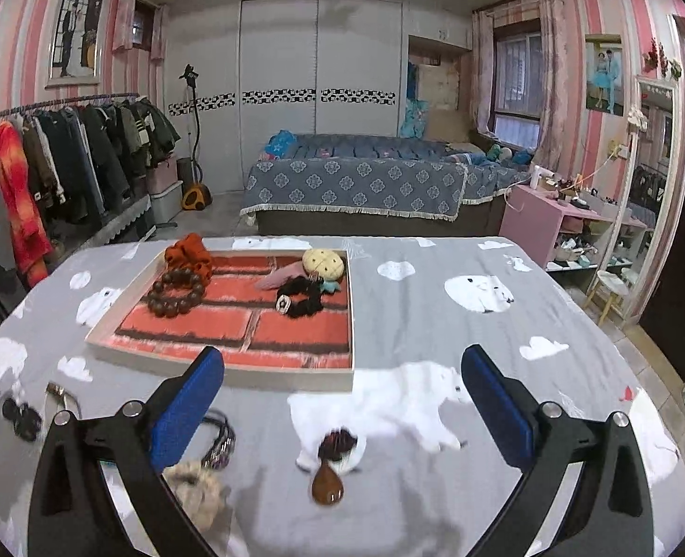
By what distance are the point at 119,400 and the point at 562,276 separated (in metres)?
2.422

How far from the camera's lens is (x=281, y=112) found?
301.7 cm

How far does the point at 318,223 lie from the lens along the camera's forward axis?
168.3 centimetres

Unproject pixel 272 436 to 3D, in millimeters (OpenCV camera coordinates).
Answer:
(-62, 141, 226)

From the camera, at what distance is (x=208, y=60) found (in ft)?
8.125

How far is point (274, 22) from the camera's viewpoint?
7.687ft

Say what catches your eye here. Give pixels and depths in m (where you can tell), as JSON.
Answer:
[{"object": "dark band", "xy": [221, 441]}, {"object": "dark bead bracelet", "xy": [176, 294]}, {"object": "black scrunchie", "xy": [300, 300], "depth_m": 0.392}, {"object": "orange scrunchie", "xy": [190, 253], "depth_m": 0.416}, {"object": "pink cabinet", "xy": [535, 225], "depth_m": 1.494}, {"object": "brown pendant", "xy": [328, 483], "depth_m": 0.184}]

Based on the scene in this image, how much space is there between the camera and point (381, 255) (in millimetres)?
506

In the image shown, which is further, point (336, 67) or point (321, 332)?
point (336, 67)

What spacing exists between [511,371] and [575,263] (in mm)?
1934

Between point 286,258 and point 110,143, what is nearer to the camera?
point 286,258

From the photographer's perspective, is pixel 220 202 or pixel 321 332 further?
pixel 220 202

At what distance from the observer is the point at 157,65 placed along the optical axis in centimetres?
227.6

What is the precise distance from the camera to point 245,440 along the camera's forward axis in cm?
22.0

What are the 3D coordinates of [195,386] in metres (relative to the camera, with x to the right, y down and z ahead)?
(-0.048, 0.036, 0.082)

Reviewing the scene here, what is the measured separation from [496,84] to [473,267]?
11.620 feet

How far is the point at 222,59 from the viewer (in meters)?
2.506

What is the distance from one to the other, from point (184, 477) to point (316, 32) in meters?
3.832
